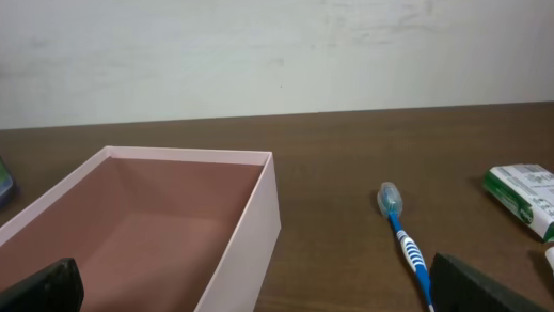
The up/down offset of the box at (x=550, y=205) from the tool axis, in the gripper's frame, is 3.9 inches down.
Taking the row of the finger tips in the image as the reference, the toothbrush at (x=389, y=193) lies above it.
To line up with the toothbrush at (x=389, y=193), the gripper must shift right.
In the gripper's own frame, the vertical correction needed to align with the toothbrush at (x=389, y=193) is 4.7 inches down.
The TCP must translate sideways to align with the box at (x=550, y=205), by 10.5 inches to the right.
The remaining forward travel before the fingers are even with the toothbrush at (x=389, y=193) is 9.3 inches.
